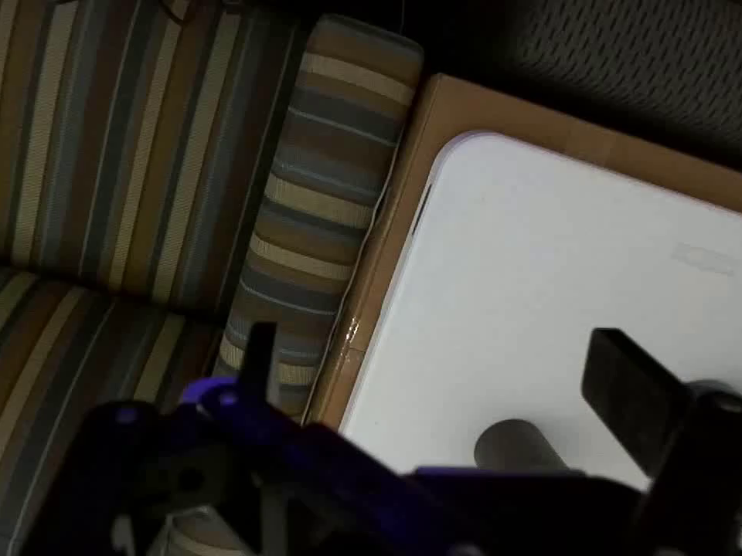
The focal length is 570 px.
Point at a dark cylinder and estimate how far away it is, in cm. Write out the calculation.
Position in the image: (515, 450)
Edge pixels: (475, 445), (550, 445)
Span in the image = 550 - 475 = 75 px
Physical span ≈ 8.2 cm
Distance = focal length · physical span / span in the image = 570 · 8.2 / 75 = 62.3 cm
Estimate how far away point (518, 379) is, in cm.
63.7
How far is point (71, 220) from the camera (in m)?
0.834
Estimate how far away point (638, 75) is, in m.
0.601
